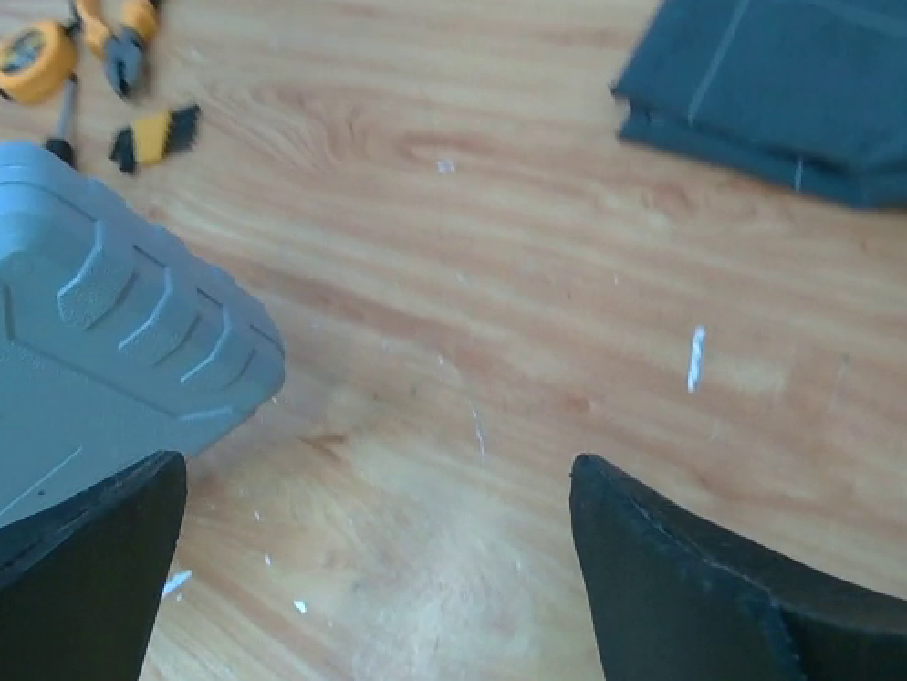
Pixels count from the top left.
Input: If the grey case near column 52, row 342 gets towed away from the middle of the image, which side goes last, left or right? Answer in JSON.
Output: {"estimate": "right"}
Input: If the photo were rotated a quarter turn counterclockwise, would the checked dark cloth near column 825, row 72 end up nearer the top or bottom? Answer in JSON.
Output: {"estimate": "top"}
